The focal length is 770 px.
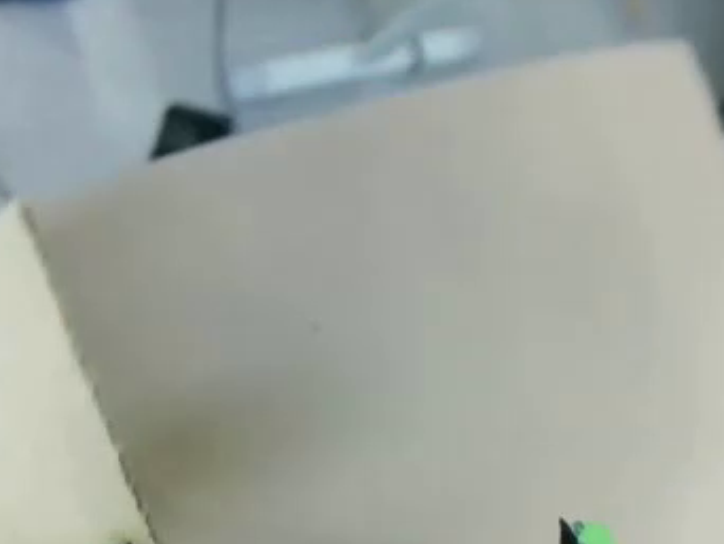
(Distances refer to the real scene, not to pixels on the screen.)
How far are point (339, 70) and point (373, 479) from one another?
1040 mm

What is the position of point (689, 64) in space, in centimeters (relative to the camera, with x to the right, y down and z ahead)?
(21.5, -14.2, 46.9)

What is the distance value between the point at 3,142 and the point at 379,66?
25.32 inches

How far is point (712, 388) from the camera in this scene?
1.457 ft

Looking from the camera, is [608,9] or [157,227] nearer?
[157,227]

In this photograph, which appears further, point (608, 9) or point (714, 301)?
point (608, 9)

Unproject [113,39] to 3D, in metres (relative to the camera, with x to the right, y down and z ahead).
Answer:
(-0.395, -0.388, 1.176)

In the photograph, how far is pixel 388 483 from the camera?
36.5cm

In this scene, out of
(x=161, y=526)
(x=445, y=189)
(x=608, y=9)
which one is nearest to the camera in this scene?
(x=161, y=526)

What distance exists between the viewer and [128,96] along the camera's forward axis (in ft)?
3.866

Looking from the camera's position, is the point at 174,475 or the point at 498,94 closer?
the point at 174,475

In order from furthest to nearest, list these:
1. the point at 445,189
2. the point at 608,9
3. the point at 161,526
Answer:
the point at 608,9 > the point at 445,189 > the point at 161,526

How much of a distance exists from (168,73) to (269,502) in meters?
1.000

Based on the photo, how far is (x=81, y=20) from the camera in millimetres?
1159

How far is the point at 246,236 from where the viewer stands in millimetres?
354

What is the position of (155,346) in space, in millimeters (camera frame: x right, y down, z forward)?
(-92, 32, 334)

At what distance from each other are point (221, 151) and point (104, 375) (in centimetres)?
11.6

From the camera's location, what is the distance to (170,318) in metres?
0.337

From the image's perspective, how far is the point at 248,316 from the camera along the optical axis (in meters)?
0.350

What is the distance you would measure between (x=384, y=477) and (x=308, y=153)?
161 mm

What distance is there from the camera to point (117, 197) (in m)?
0.335

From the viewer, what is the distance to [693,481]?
0.433m

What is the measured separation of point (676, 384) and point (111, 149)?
969 millimetres
